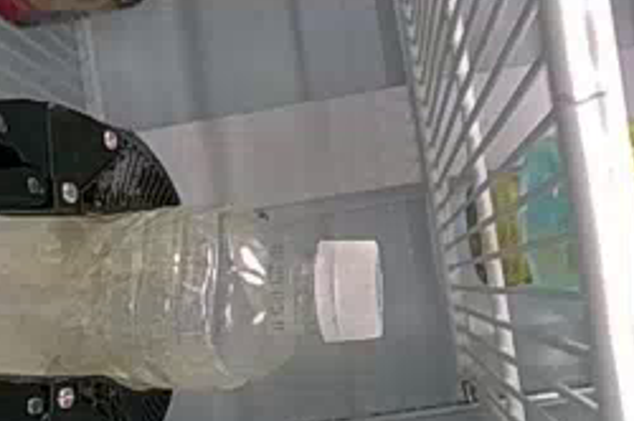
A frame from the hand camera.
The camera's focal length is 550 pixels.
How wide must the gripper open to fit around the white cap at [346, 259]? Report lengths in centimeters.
2 centimeters
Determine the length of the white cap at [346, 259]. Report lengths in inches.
1 inch
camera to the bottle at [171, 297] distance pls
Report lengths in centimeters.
14 centimeters
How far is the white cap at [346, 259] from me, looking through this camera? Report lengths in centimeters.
16 centimeters
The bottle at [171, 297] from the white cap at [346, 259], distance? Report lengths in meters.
0.05 meters
